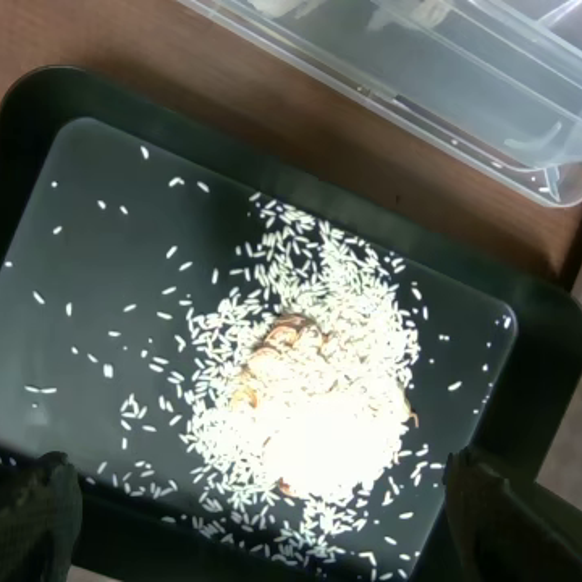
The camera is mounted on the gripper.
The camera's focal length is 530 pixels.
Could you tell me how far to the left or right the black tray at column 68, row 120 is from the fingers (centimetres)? left by 8.5
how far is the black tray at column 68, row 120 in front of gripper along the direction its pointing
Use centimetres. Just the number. 17.5
